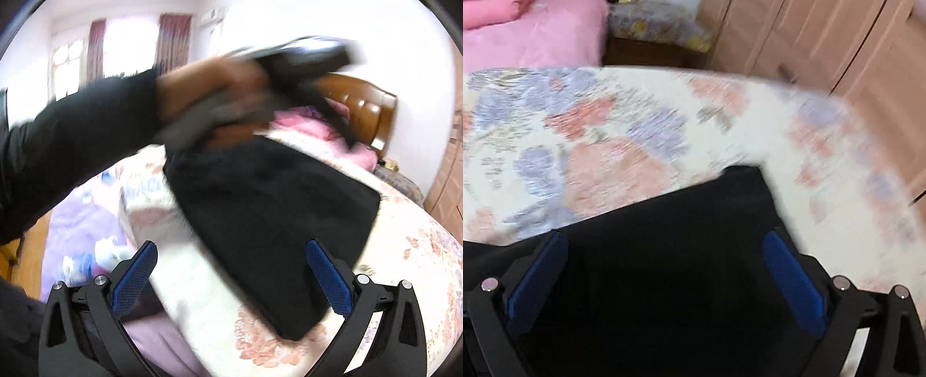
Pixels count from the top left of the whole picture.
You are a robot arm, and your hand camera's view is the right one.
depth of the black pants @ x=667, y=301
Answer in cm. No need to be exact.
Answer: It's about 14 centimetres away.
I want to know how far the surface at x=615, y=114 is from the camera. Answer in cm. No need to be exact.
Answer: Its depth is about 30 centimetres.
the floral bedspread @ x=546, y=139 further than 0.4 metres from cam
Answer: no
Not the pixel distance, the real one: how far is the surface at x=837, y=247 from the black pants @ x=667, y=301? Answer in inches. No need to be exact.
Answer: Straight line: 10 inches.
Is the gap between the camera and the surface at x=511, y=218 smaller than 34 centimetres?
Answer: yes
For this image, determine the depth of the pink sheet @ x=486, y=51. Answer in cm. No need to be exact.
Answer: Roughly 44 centimetres from the viewpoint.
